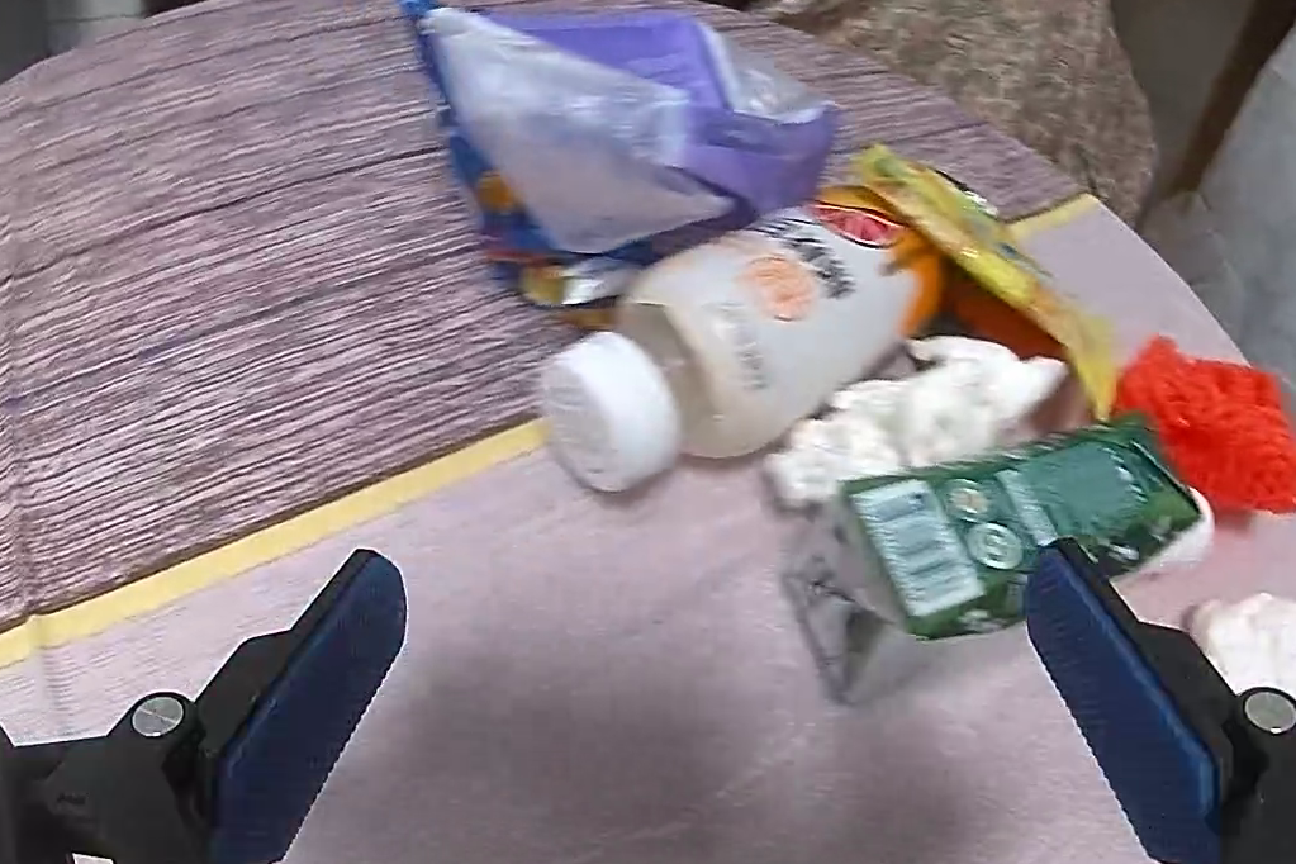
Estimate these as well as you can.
(1) Someone sees this photo reflected in a mirror. Which half, left or right, should they look at to find the yellow wrapper at 978,229?
Solution: Left
(2) To set a cup down right next to the yellow wrapper at 978,229, which side of the image should it go on, right or left?
Solution: Right
